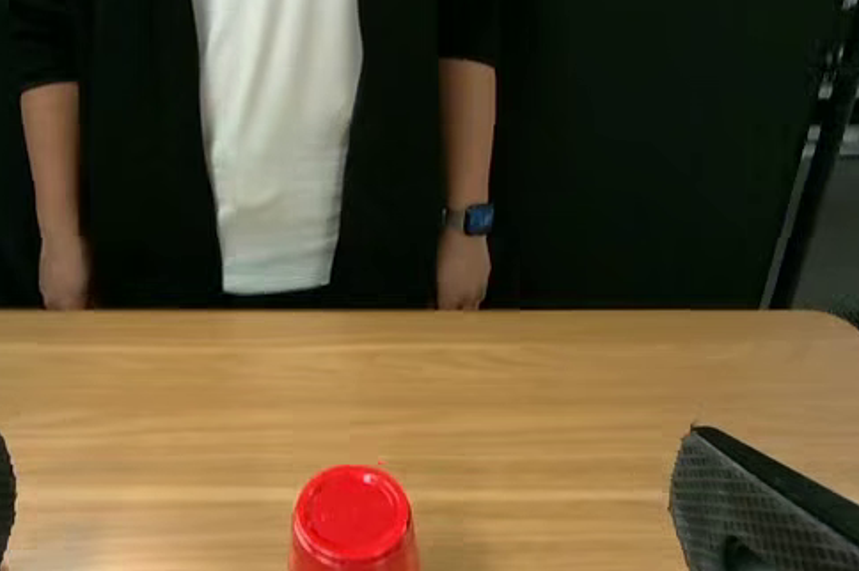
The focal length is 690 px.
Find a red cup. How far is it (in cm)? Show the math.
Pixel: (355, 568)
Opposite edges: (291, 550), (416, 550)
Size in the image = 416 - 291 = 125 px
True size: about 6.5 cm
Distance = focal length * true size / size in the image = 690 * 6.5 / 125 = 35.9 cm
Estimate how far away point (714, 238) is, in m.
0.922
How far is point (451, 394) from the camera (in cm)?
60.0
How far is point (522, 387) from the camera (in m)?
0.603
